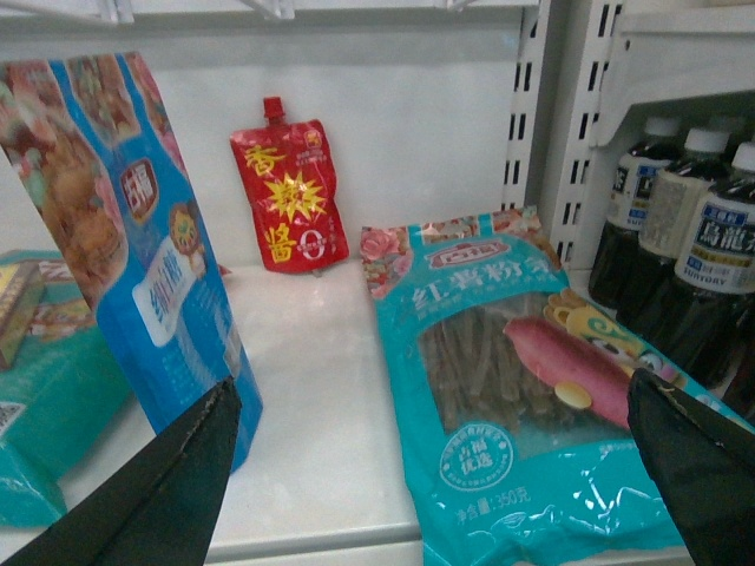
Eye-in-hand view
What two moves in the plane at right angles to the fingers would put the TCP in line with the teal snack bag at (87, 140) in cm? left: 13.1cm and up: 2.7cm
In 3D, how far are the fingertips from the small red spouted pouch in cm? 42.3cm
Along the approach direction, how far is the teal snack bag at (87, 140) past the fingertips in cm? 12.4cm
